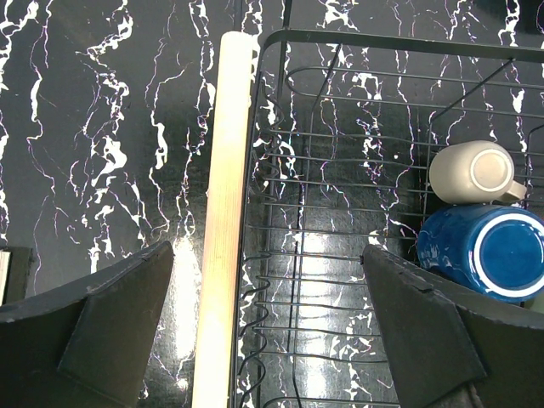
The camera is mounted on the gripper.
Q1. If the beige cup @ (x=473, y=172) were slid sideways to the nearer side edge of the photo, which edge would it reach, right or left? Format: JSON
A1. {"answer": "right"}

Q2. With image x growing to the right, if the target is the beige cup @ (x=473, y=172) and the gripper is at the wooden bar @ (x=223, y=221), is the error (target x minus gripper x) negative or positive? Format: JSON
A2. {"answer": "positive"}

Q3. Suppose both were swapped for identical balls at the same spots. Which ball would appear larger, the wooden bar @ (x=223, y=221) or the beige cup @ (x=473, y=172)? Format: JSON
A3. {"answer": "the wooden bar"}

